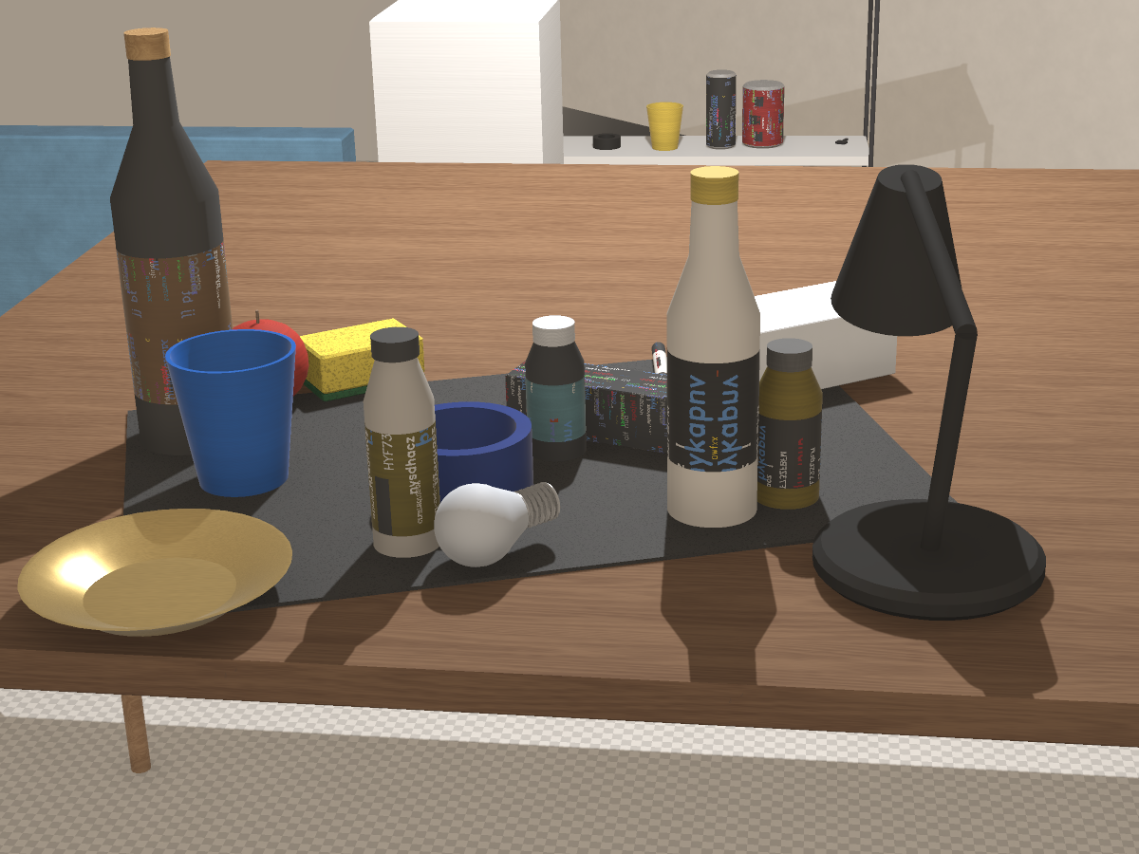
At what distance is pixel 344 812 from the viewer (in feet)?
7.92

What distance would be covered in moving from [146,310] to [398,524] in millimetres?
274

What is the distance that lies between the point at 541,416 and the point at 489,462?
0.331ft

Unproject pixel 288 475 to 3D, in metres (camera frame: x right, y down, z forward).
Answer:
(-0.200, 0.035, 1.255)

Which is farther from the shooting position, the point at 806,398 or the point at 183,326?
the point at 183,326

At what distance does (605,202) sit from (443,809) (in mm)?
932

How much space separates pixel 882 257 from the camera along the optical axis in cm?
111.8

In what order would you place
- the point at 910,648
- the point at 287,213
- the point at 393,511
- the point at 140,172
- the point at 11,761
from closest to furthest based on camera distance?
the point at 910,648, the point at 393,511, the point at 140,172, the point at 287,213, the point at 11,761

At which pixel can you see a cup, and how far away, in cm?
(236, 407), 119.0 cm

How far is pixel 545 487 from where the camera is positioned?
3.728ft

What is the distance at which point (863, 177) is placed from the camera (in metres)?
2.00

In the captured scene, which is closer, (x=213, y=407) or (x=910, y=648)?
(x=910, y=648)

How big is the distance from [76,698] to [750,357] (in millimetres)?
1863

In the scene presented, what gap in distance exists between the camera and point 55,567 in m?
1.10

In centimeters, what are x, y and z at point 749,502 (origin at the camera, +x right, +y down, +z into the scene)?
(11.9, 5.0, 116.7)

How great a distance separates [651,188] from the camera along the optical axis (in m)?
1.98

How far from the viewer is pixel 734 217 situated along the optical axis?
43.44 inches

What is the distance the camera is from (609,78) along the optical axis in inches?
248.61
